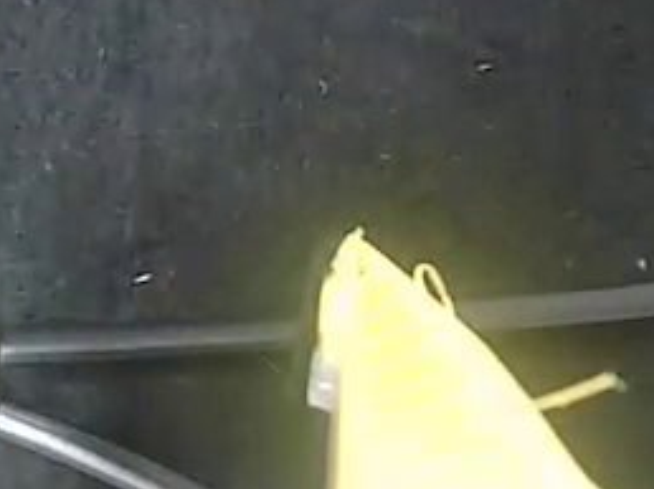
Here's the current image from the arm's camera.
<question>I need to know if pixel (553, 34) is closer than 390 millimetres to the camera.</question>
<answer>yes</answer>
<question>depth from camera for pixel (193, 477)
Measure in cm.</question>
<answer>15.1 centimetres, roughly.</answer>
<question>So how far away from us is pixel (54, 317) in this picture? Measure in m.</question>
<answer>It's about 0.148 metres away.</answer>
